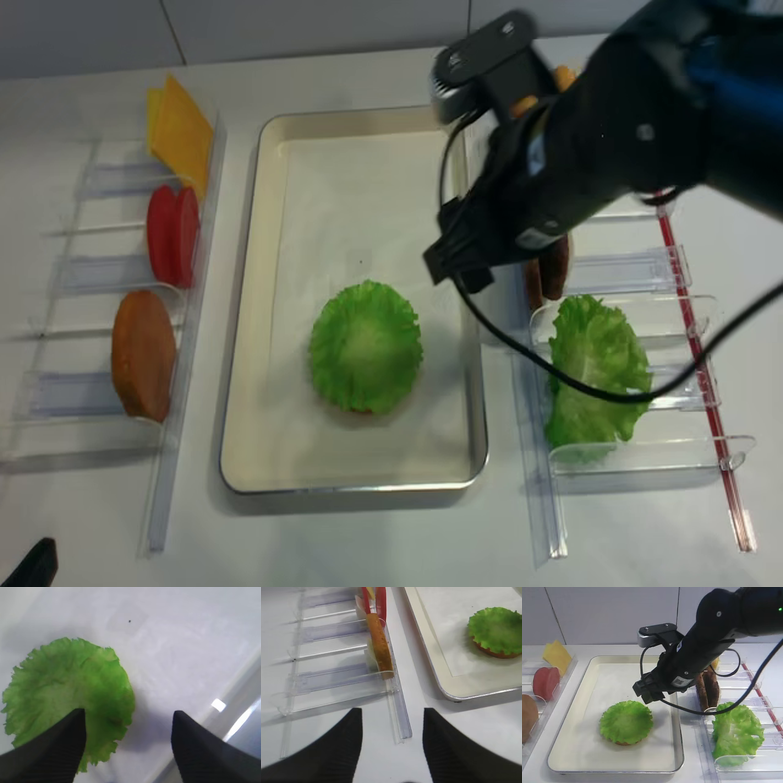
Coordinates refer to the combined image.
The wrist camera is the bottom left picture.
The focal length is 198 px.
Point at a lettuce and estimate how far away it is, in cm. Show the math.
Pixel: (60, 688)
Endpoints: (11, 677), (130, 724)
Span in the image = √((130 − 11)² + (724 − 677)²) = 128 px
Actual span ≈ 11.9 cm
Distance from the camera = focal length × actual span / span in the image = 198 × 11.9 / 128 = 18.4 cm
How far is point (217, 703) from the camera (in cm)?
17.1
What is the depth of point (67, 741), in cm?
9.0
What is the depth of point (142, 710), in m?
0.181
